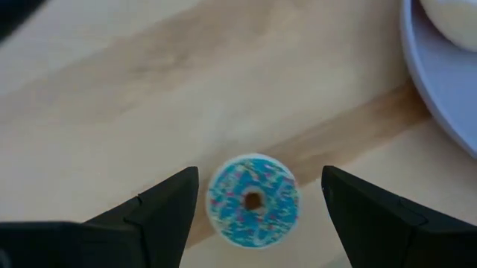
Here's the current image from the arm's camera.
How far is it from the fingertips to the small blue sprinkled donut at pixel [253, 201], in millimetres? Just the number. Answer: 12
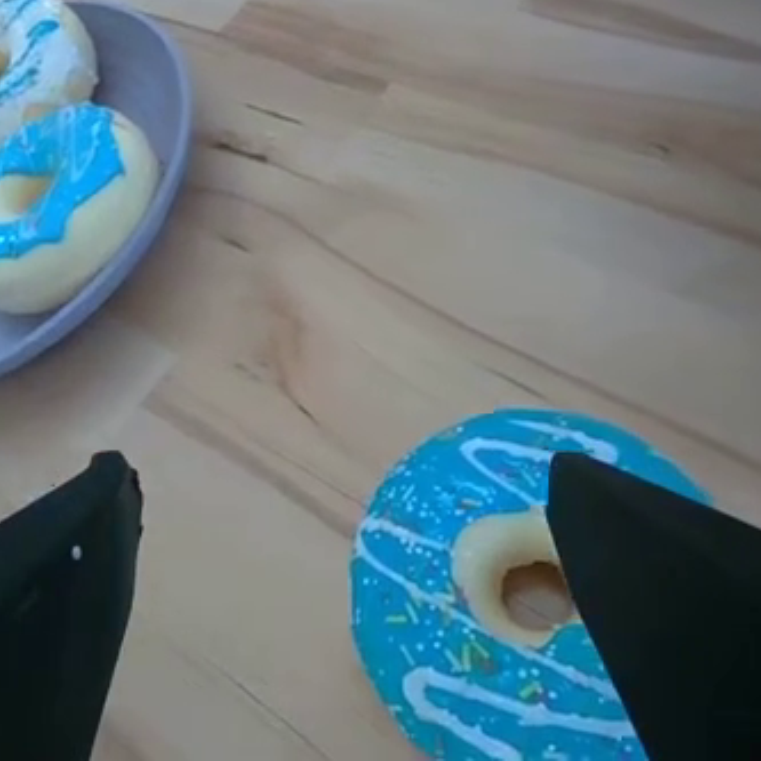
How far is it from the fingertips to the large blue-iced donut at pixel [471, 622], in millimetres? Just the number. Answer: 65
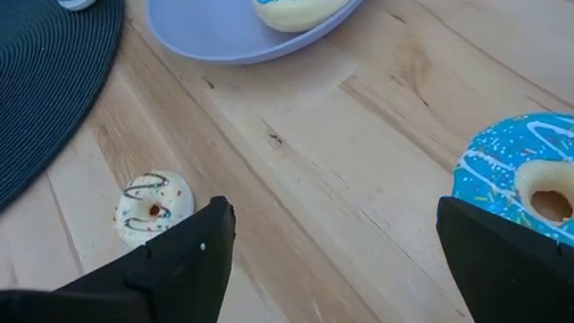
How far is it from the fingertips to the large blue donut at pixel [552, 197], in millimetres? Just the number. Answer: 121
